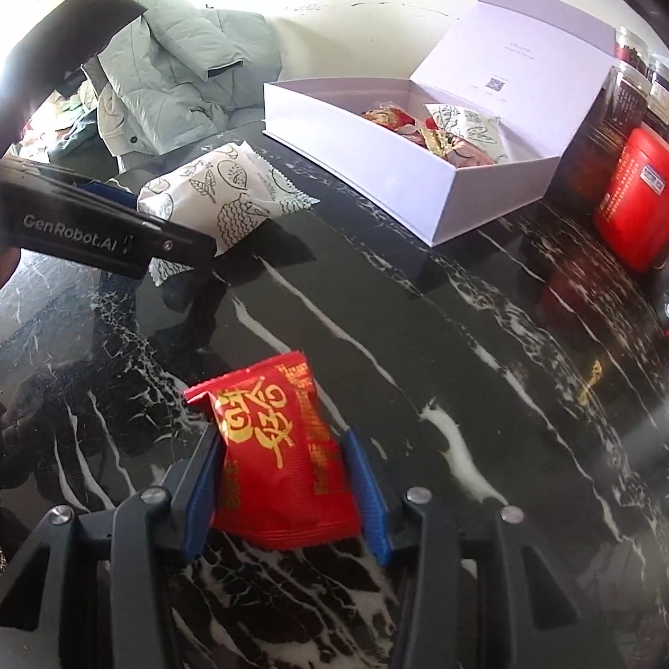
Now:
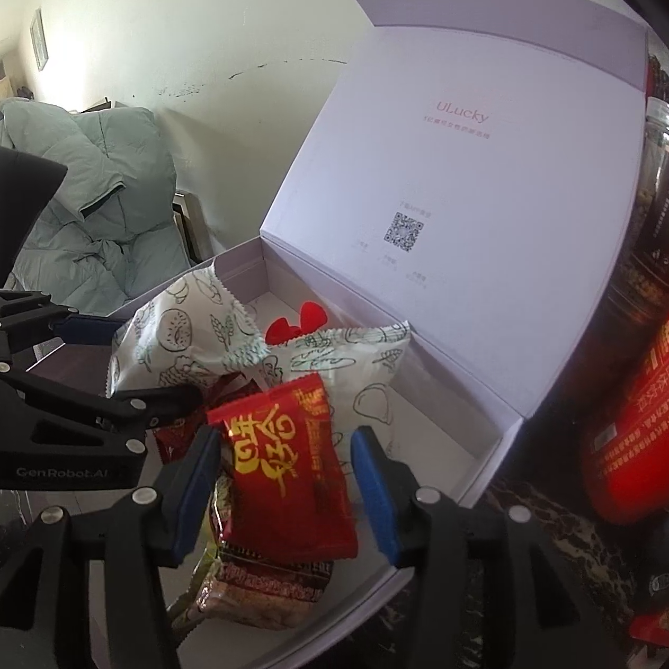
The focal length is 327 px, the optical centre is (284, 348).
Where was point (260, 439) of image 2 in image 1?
moved
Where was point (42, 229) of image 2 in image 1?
[163, 80]
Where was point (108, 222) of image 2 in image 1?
[220, 90]
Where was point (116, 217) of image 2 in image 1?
[227, 88]
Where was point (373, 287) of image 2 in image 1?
[480, 102]
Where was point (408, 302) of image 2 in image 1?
[498, 109]
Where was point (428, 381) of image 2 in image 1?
[509, 145]
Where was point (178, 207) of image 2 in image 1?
hidden
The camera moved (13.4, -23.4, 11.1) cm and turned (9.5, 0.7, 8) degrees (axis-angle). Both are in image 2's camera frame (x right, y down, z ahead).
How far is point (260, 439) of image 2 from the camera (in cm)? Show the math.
Match in image 1: it moved, so can't triangulate
Estimated depth ≈ 11.7 cm
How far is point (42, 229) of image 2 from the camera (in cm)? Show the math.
Match in image 1: (163, 80)
Lens distortion: too large to triangulate
Estimated depth ≈ 49.1 cm
